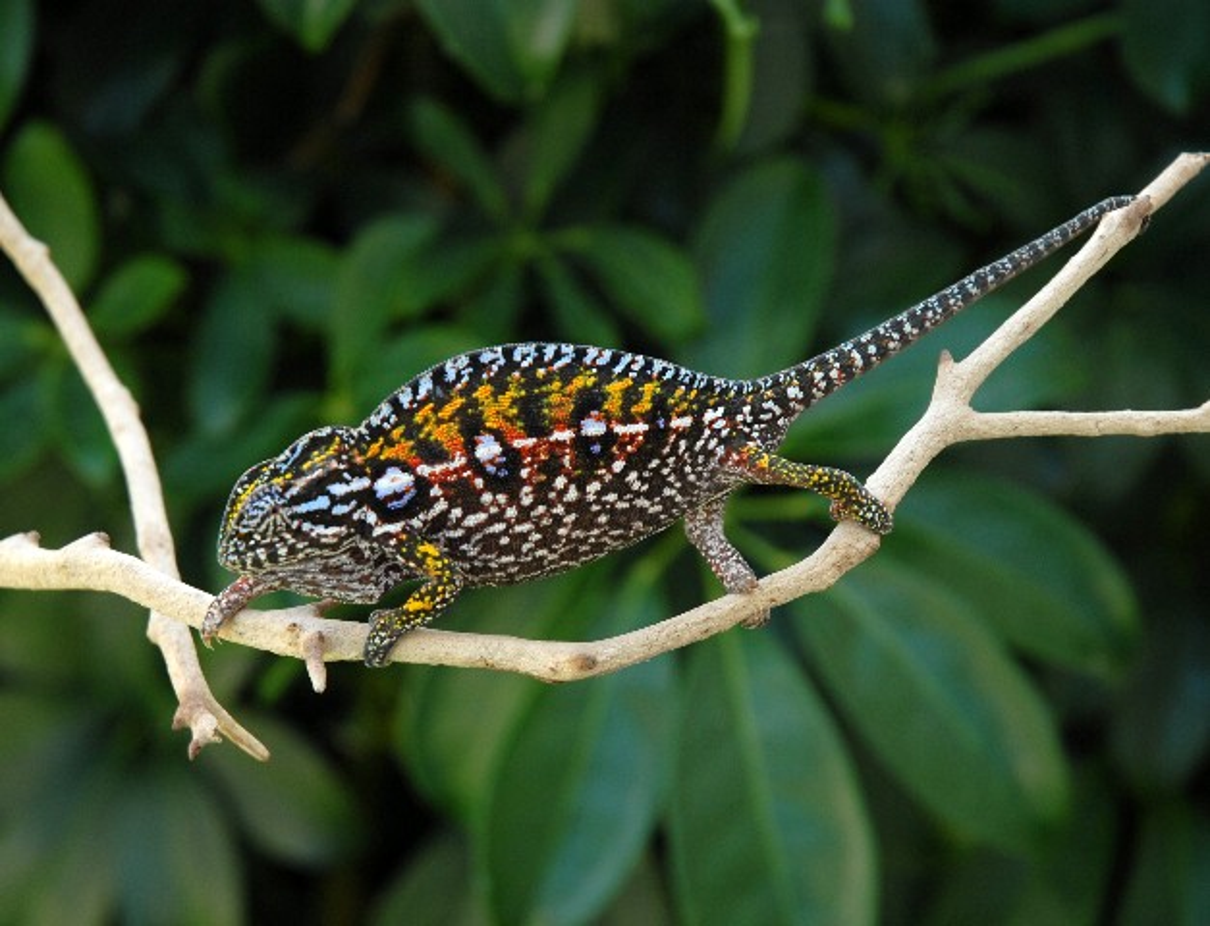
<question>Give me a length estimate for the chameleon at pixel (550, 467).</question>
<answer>18.5cm.</answer>
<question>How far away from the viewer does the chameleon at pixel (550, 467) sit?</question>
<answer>43.7cm.</answer>
